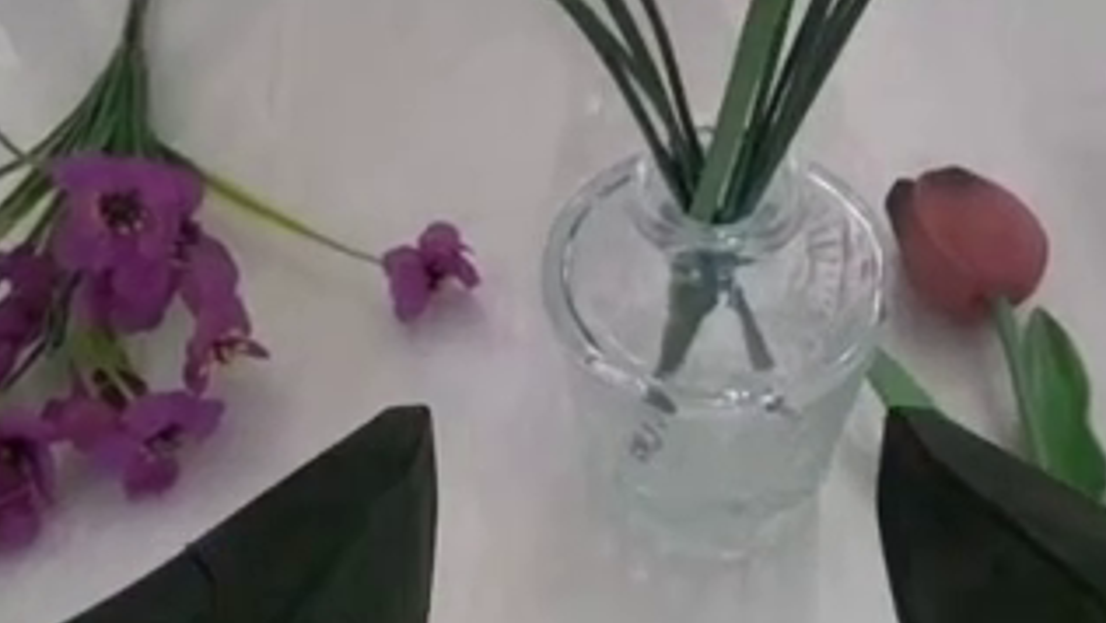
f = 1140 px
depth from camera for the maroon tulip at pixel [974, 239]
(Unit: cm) 29.7 cm.
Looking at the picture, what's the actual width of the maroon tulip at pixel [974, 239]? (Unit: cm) 3.5 cm.
